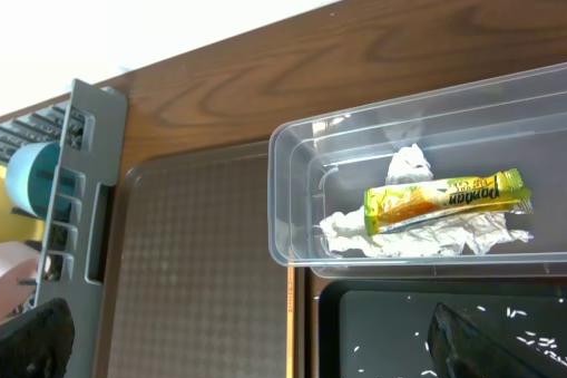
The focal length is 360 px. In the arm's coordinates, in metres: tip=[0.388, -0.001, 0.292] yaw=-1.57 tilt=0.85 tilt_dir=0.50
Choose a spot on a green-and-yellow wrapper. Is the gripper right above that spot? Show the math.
Green-and-yellow wrapper: at (448, 199)
Spot straight below the gripper: (395, 315)
Error right in the image: about 0.058 m
Error up in the image: about 0.100 m
Image right, in the arm's axes = (cos(yaw), sin(yaw)) = (cos(-1.57), sin(-1.57)) = (0.001, -1.000)
Image up, in the arm's axes = (-sin(yaw), cos(yaw)) = (1.000, 0.001)
Move = error right * image right + error up * image up = 0.058 * (0.001, -1.000) + 0.100 * (1.000, 0.001) = (0.100, -0.058) m
New position = tip + move = (0.388, -0.001) + (0.100, -0.058) = (0.488, -0.059) m
Distance to move = sqrt(0.100^2 + (-0.058)^2) = 0.116 m
Lined up (within 0.02 m)? 0.116 >= 0.02, so no
